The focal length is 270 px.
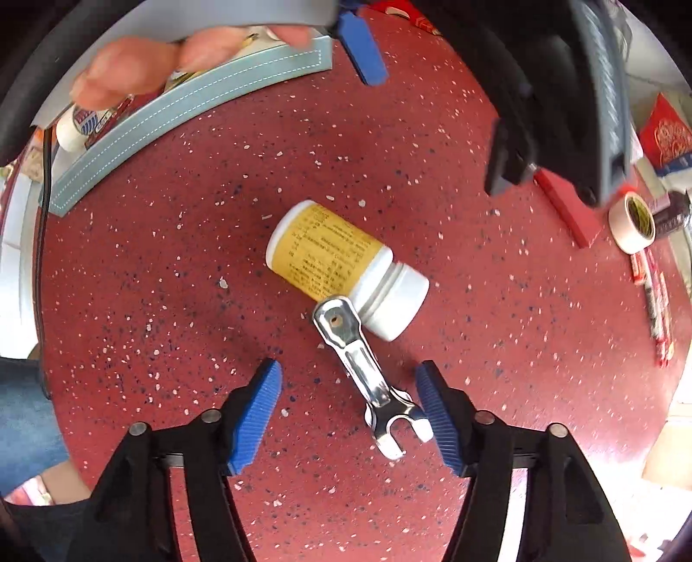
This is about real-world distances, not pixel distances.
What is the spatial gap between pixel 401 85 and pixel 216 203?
0.17 meters

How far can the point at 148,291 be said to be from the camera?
0.13 metres

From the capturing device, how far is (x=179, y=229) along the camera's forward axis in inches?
5.26

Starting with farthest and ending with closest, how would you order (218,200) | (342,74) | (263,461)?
(342,74), (218,200), (263,461)

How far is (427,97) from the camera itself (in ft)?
0.52

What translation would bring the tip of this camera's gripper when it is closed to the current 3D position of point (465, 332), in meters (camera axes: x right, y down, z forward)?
(0.060, -0.017, 0.001)

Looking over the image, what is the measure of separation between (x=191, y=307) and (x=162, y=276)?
0.03m

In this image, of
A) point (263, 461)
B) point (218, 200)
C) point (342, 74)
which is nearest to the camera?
point (263, 461)

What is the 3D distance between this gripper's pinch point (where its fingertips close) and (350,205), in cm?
8.6

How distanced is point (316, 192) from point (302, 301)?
0.06 m

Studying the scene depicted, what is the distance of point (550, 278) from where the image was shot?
13.8 centimetres

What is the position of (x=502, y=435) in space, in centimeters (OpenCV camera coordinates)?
(4.6, 4.2, 6.2)

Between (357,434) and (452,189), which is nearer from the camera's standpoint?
(357,434)

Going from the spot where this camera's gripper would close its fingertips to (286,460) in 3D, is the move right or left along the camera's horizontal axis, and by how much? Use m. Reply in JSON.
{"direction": "left", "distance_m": 0.033}

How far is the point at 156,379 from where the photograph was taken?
0.12 metres

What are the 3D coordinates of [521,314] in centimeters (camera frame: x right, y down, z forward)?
(10.2, 1.1, 13.3)

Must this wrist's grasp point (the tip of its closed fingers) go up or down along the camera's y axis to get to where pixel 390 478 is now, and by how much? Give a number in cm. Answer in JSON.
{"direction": "down", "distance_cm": 6.0}

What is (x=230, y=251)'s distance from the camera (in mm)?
132

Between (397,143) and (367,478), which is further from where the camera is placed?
(397,143)

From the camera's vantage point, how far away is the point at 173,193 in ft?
0.45

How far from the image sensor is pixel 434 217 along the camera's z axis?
140 mm

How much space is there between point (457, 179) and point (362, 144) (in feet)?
0.21

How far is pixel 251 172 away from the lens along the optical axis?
0.14 m

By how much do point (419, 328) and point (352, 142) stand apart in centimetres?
11.9

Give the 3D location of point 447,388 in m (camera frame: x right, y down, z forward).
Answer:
(0.037, 0.035, 0.092)

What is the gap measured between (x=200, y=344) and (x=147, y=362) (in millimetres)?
41

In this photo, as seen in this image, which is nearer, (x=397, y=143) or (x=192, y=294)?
(x=192, y=294)
